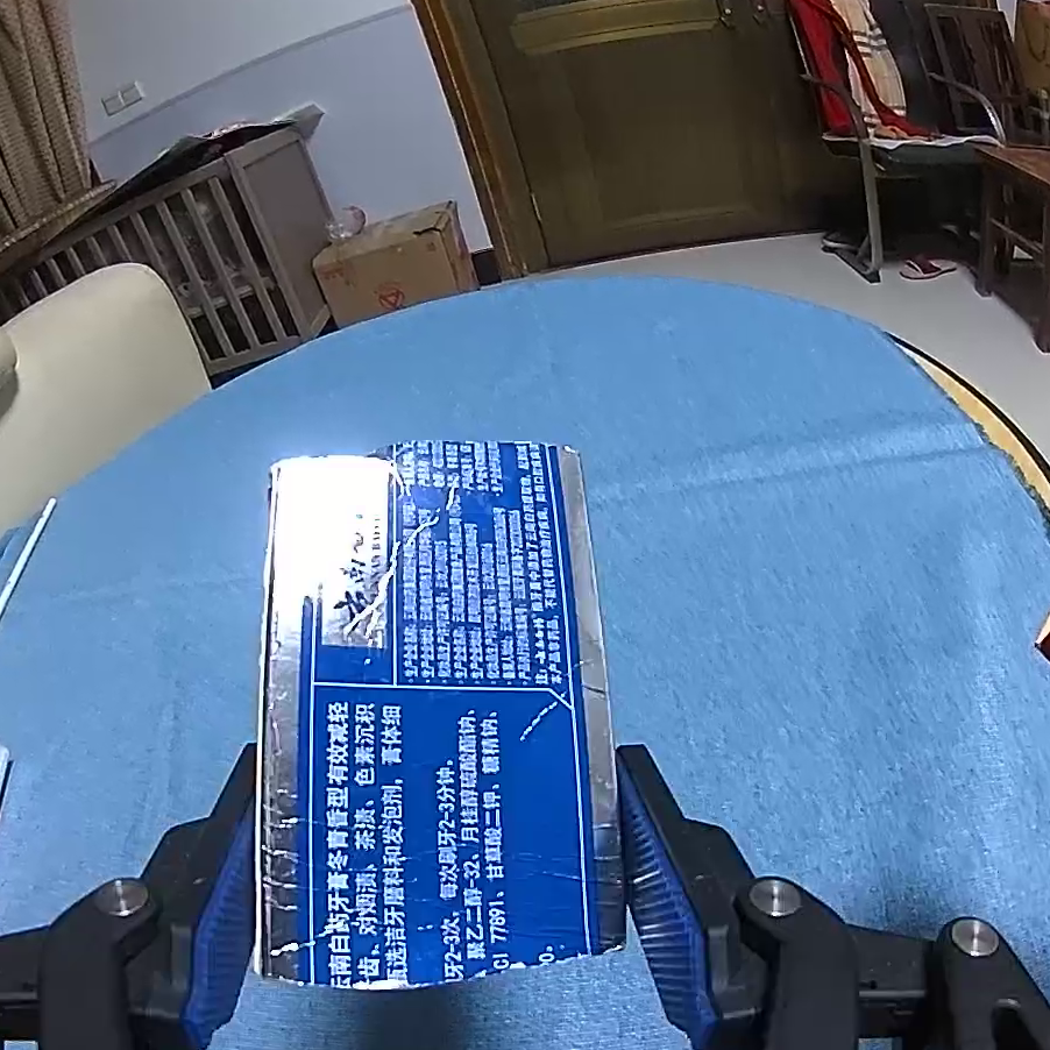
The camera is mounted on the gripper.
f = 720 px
Prompt: Width across the blue box at (437, 743), please.
(1) 0.110 metres
(2) 0.077 metres
(3) 0.156 metres
(4) 0.054 metres
Response: 4

Prompt: depth from camera for the blue cloth at (824, 574)
(1) 0.147 metres
(2) 0.069 metres
(3) 0.678 metres
(4) 0.316 metres
Response: 4

Prompt: Which sits closer to the camera, the thin white stick at (22, 559) or the blue box at (437, 743), in this frame?
(1) the blue box
(2) the thin white stick
Response: 1

